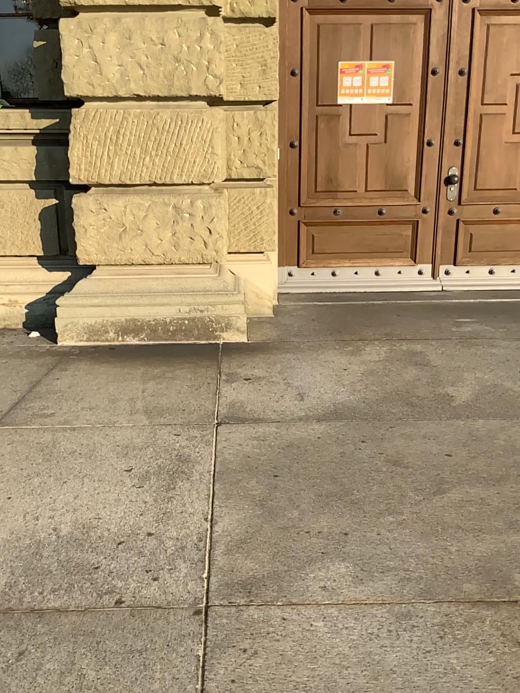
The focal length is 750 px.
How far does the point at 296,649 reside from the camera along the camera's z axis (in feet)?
6.52

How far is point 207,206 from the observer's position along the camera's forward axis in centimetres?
475

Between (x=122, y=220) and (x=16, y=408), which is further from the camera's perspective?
(x=122, y=220)

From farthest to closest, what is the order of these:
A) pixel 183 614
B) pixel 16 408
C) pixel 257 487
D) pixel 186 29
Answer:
pixel 186 29 > pixel 16 408 > pixel 257 487 > pixel 183 614

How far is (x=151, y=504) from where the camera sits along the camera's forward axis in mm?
2761

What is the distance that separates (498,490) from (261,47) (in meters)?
3.28

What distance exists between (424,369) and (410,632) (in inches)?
89.3

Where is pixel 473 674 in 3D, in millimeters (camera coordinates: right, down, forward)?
(537, 825, 1894)

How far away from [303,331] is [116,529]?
2.54 meters

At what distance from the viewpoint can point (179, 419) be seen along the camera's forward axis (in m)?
3.54

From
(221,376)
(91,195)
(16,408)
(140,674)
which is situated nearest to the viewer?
(140,674)

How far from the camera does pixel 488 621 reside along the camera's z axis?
6.89ft

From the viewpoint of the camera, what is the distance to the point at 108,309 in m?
4.72

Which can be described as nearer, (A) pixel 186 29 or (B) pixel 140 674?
(B) pixel 140 674

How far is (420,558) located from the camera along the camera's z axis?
7.93ft

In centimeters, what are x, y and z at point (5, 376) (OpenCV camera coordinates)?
(-140, 17, 413)

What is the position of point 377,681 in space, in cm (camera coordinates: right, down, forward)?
(29, 83, 187)

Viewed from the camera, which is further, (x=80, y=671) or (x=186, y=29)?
(x=186, y=29)

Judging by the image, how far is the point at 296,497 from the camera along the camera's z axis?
2.81m

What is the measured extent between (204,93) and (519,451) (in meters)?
2.79

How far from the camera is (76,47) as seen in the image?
4.44 meters

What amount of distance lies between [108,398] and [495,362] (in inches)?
84.6

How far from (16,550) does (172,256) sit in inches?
106
